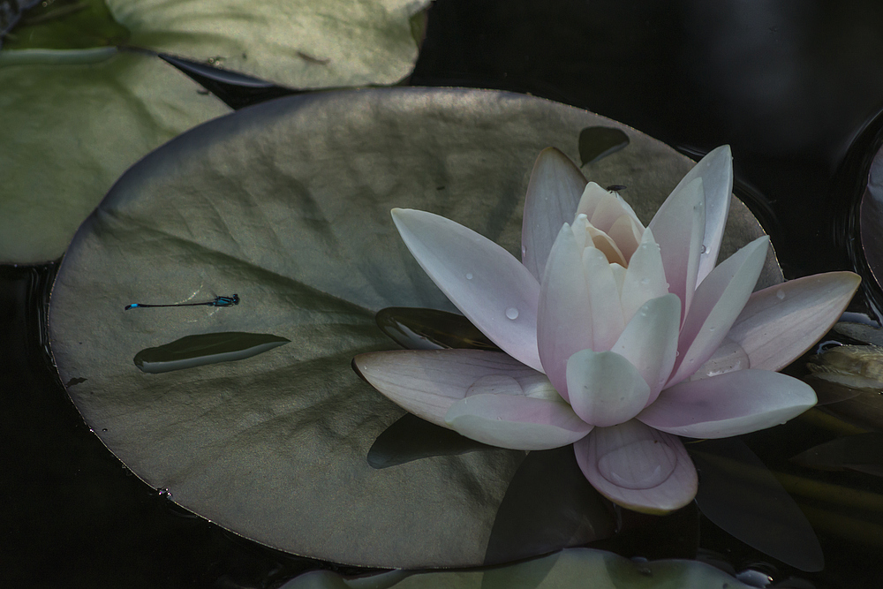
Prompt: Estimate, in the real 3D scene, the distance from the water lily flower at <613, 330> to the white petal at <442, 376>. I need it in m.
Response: 0.046 m

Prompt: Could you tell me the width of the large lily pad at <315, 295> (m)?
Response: 0.176 m

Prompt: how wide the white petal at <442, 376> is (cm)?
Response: 2.0 cm

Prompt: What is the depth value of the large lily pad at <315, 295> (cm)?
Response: 23.4 cm

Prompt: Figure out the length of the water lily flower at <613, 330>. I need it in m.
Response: 0.121 m

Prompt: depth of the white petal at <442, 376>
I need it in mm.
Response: 206 mm

